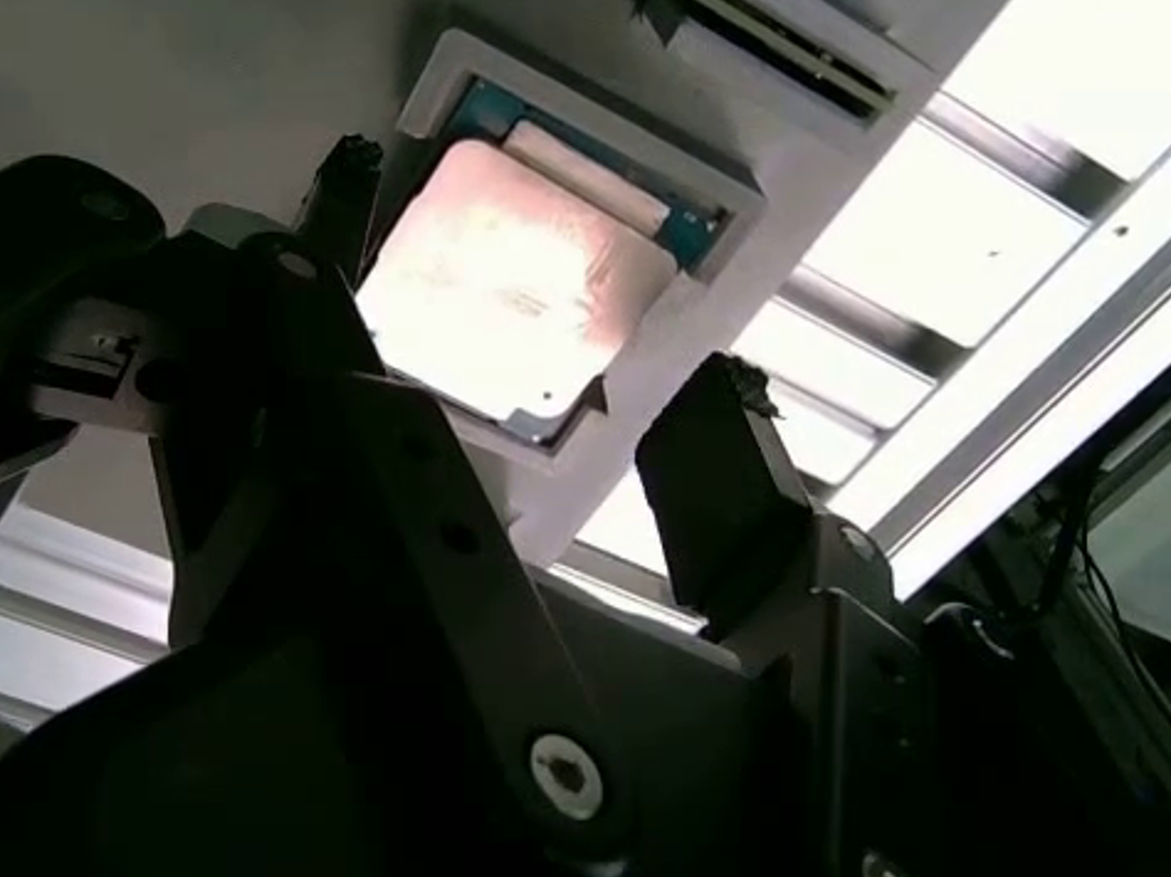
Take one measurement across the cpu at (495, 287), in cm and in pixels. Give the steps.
Physical size ~ 4.3 cm
Edge pixels: (393, 225), (610, 357)
Apparent size = sqrt((610 - 393)**2 + (357 - 225)**2) = 254 px
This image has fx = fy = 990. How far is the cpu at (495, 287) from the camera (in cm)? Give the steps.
Depth = focal length * physical size / apparent size = 990 * 4.3 / 254 = 16.8 cm
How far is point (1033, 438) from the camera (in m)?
0.20
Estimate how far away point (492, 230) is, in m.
0.15
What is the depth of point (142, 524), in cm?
21.2
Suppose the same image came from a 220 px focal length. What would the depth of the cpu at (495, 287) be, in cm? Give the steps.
Depth = focal length * physical size / apparent size = 220 * 4.3 / 254 = 3.7 cm
